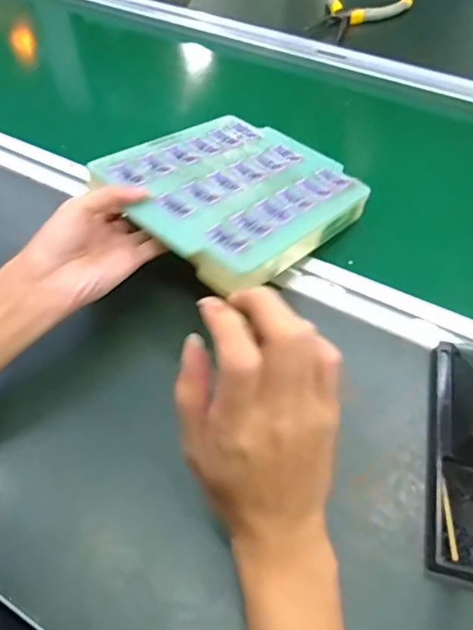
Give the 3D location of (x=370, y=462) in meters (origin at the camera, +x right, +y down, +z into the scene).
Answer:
(0.095, 0.103, 0.407)

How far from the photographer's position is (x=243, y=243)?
41.5cm

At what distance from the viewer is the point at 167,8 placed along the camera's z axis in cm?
77.5

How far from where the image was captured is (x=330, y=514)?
1.291 ft

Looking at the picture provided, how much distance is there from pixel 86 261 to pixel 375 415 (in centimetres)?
24.7

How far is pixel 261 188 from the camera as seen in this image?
48.0 cm

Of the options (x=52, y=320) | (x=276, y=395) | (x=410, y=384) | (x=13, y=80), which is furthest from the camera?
(x=13, y=80)

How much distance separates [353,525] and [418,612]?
60 millimetres

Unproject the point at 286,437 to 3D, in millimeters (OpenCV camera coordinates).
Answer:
(24, 59, 277)

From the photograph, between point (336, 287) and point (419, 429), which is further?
point (336, 287)

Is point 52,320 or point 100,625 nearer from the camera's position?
point 100,625

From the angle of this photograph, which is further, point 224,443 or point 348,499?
point 348,499

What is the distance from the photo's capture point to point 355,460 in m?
0.412

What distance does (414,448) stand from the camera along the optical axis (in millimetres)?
400

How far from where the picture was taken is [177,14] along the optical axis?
76.7cm

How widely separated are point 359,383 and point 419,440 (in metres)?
0.063

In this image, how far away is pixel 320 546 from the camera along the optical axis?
31.1cm

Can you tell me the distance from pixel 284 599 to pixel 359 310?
246 millimetres

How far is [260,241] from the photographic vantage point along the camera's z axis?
41.8 cm

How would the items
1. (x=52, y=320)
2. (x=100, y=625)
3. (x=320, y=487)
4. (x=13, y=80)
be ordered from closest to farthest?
(x=320, y=487), (x=100, y=625), (x=52, y=320), (x=13, y=80)

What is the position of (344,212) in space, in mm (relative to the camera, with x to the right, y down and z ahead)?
(96, -93, 487)

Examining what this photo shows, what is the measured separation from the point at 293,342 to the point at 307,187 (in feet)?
0.879

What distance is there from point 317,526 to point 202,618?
0.090 m
